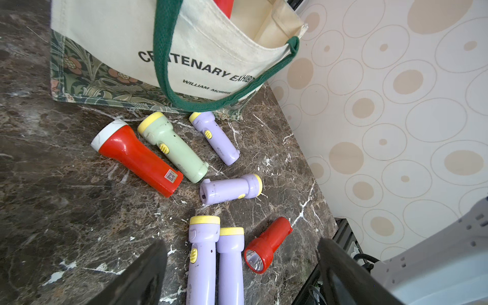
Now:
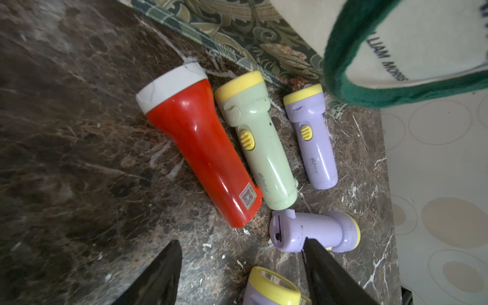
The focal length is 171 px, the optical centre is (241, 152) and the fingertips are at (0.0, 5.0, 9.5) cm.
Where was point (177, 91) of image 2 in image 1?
[110, 135]
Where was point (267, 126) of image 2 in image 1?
[172, 137]
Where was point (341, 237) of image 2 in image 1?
[248, 186]
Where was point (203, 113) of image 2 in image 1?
[129, 142]
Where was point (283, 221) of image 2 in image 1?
[203, 187]
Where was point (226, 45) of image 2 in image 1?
[139, 102]
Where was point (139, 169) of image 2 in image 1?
[102, 182]
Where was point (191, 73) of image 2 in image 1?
[116, 124]
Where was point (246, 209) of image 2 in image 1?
[171, 183]
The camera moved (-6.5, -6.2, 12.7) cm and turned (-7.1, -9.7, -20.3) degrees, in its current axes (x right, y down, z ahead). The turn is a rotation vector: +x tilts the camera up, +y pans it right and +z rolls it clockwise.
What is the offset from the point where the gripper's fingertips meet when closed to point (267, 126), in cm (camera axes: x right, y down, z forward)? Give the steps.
Same point in image 1: (172, 137)
Lens distortion: small
With the camera's turn undone = (172, 137) rotated by (7.1, 9.7, 20.3) degrees = (215, 99)
Disparity in x = 215 - 267 = -52 px
Pixels from centre = 215 - 241 = -26 px
Depth = (focal length · move right - pixels from centre · move ahead) / disparity = (171 · (-6.5) - (-26) · 12.7) / (-52) = (-1111.5 - (-330.2)) / (-52) = -781.3 / (-52) = 15.0 cm
Right of the camera = (x - centre x) · depth / focal length = (267 - 241) · 15.0 / 171 = 2.3 cm
Down from the camera = (y - centre y) · depth / focal length = (126 - 152) · 15.0 / 171 = -2.3 cm
From the fingertips = (right, down, depth) - fingertips = (2.3, -2.3, 15.0) - (0.0, 5.0, 9.5) = (2.3, -7.3, 5.5) cm
Between the fingers? no
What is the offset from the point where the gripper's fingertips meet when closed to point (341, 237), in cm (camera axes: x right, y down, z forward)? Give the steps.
Same point in image 1: (248, 186)
Lens distortion: small
With the camera's turn undone = (248, 186) rotated by (7.1, 9.7, 20.3) degrees = (268, 171)
Disparity in x = 268 - 341 = -73 px
Pixels from centre = 268 - 241 = 27 px
Depth = (focal length · move right - pixels from centre · move ahead) / disparity = (171 · (-6.5) - 27 · 12.7) / (-73) = (-1111.5 - 342.9) / (-73) = -1454.4 / (-73) = 19.9 cm
Right of the camera ≈ 11.7 cm
Down from the camera ≈ 9.3 cm
From the fingertips = (right, down, depth) - fingertips = (11.7, 9.3, 19.9) - (0.0, 5.0, 9.5) = (11.7, 4.3, 10.4) cm
Between the fingers? no
